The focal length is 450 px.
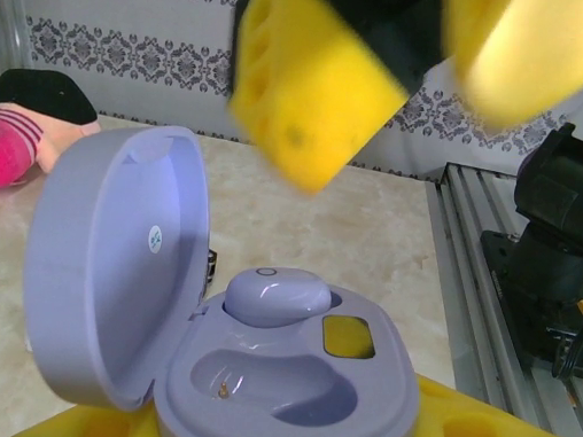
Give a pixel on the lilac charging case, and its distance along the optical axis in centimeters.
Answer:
(285, 396), 7.0 centimeters

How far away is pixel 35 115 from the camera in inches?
19.13

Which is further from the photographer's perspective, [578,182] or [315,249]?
[315,249]

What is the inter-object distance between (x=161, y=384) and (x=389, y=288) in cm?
36.3

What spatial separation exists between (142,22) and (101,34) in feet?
0.254

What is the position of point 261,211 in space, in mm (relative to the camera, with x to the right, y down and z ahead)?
(-33, -7, 497)

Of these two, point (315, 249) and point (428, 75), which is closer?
point (315, 249)

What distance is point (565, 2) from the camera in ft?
0.216

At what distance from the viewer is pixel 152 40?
0.706 m

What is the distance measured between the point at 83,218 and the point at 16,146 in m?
0.476

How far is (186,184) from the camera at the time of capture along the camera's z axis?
97mm

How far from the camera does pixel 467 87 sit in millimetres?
70

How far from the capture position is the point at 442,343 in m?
0.356

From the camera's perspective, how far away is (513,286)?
42.1cm

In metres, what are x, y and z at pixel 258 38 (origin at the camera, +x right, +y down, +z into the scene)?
(-0.009, -0.050, 0.126)

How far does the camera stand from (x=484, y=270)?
18.03 inches

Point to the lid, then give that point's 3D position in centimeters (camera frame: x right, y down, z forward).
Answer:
[118, 264], at (-2.8, 0.8, 7.3)

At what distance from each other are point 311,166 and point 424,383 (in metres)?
0.059

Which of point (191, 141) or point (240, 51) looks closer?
point (191, 141)
